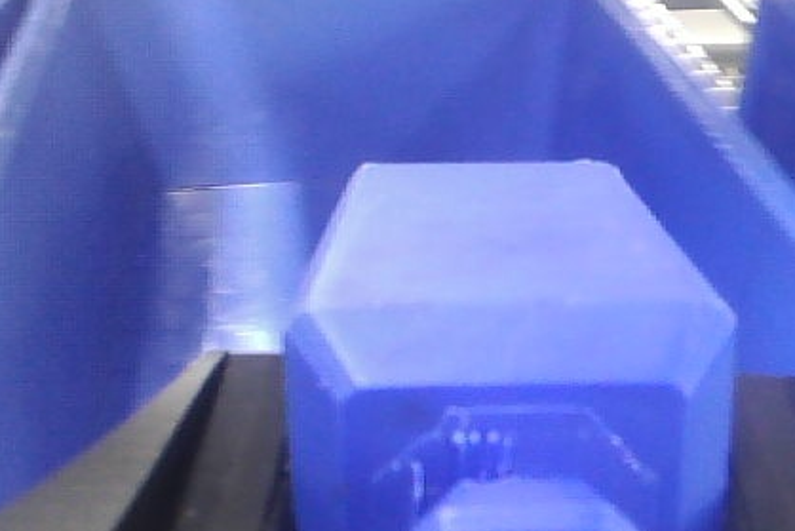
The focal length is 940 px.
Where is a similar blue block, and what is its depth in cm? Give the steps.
Pixel: (512, 351)
Edge pixels: (291, 443), (727, 443)
Apparent size = 727 - 291 = 436 px
Physical size: about 4.1 cm
Depth = focal length * physical size / apparent size = 940 * 4.1 / 436 = 8.8 cm
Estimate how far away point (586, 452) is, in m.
0.083
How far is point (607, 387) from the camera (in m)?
0.080
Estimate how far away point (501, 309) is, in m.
0.088
